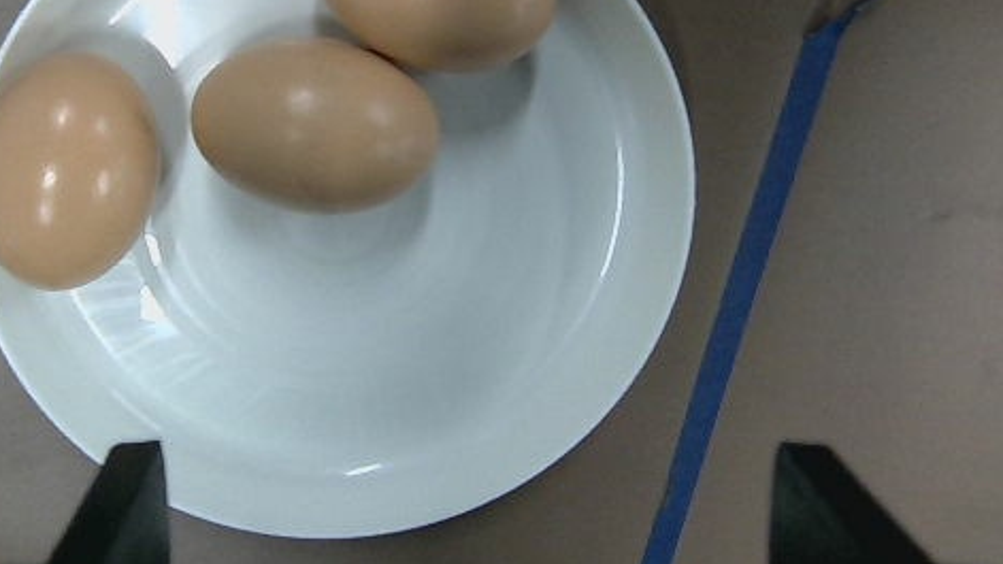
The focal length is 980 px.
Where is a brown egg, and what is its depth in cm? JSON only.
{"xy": [69, 158], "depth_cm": 25.2}
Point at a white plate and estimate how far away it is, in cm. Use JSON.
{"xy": [343, 375], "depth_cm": 31.3}
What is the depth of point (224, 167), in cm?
26.0
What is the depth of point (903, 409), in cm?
32.7
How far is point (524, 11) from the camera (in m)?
0.250
